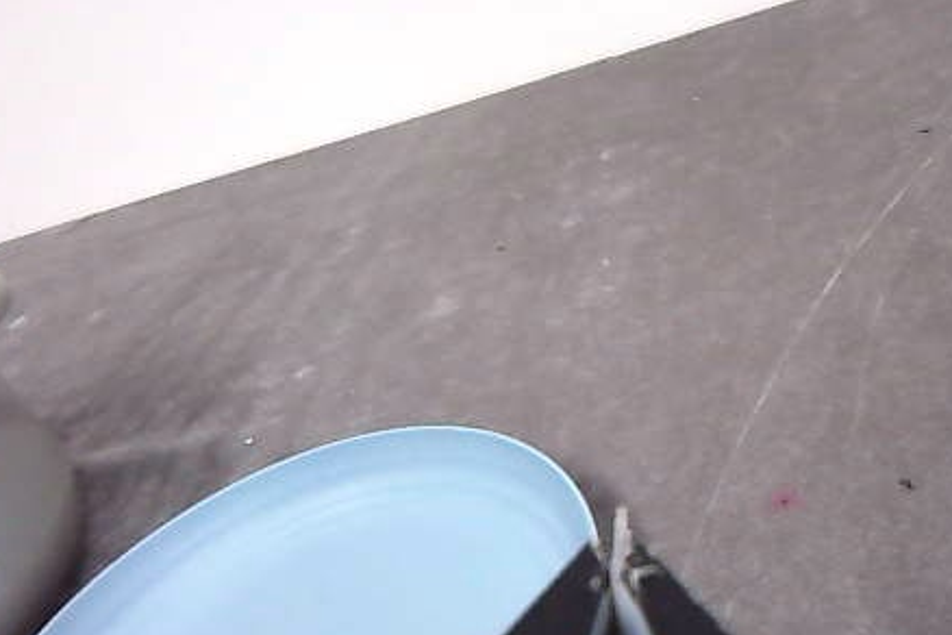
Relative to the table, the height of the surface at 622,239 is 0.0 centimetres.
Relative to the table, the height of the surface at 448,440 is 2.1 centimetres.
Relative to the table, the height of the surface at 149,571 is 2.0 centimetres.
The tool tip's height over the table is 11.7 centimetres.
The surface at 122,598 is 2.0 centimetres above the table.
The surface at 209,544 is 1.7 centimetres above the table.
